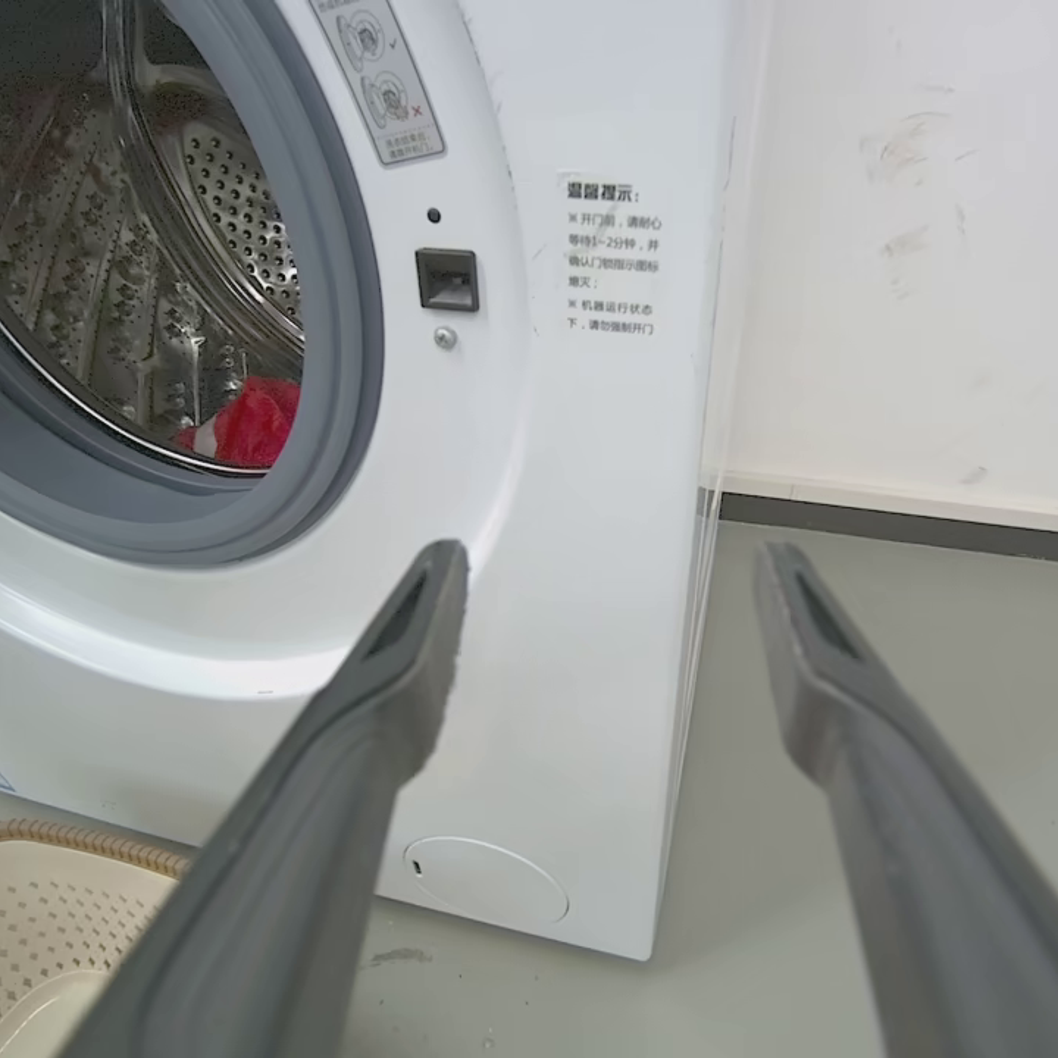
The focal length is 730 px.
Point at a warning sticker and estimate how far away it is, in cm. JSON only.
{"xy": [612, 225], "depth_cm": 22.5}
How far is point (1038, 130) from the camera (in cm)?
67.1
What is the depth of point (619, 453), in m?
0.269
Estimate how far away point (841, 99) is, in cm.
70.0
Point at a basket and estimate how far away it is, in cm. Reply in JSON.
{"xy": [11, 913], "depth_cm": 46.1}
